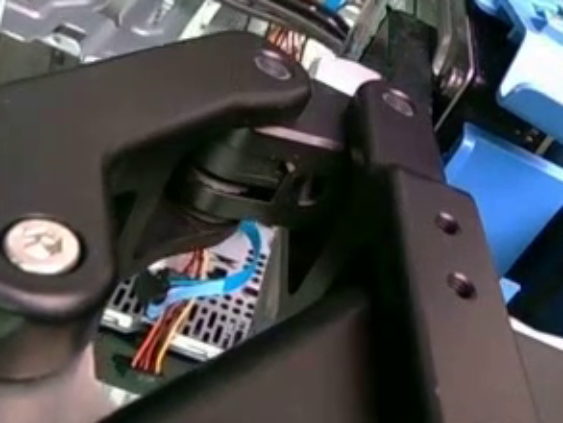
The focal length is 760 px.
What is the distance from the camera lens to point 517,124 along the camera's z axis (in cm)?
12.8

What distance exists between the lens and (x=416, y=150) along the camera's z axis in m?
0.10

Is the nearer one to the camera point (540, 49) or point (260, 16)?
point (540, 49)

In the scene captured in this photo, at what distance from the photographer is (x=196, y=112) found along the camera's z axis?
0.09 m

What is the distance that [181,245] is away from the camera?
0.11 meters

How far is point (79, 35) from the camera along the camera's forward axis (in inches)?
12.90

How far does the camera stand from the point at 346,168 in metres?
0.11

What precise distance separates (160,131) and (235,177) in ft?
0.06

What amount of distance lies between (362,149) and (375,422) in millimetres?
40

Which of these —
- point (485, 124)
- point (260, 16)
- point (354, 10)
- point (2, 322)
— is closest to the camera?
point (2, 322)

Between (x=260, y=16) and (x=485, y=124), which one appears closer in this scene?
(x=485, y=124)

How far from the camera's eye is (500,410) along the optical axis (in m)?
0.07

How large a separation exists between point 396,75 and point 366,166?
0.123 ft

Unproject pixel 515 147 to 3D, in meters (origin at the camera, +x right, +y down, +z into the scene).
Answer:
(0.039, -0.011, 0.123)

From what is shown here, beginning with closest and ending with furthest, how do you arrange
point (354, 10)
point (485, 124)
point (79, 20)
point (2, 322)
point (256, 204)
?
point (2, 322) < point (256, 204) < point (485, 124) < point (79, 20) < point (354, 10)

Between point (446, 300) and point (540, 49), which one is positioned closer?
point (446, 300)

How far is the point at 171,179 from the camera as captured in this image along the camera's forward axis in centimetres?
10.5

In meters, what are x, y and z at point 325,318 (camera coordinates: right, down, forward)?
(0.005, 0.011, 0.080)

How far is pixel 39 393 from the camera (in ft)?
0.23

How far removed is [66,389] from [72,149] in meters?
0.02

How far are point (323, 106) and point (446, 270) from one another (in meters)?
0.04

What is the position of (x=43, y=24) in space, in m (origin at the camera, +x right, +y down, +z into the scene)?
(-0.097, -0.078, 0.327)
